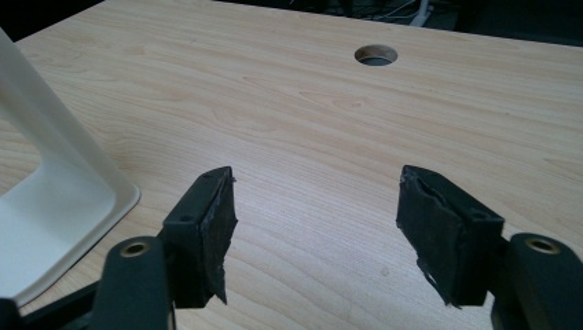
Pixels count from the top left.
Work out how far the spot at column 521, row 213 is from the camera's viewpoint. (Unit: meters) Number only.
0.204
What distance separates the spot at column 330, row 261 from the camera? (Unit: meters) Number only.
0.194
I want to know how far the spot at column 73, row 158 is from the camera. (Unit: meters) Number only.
0.202
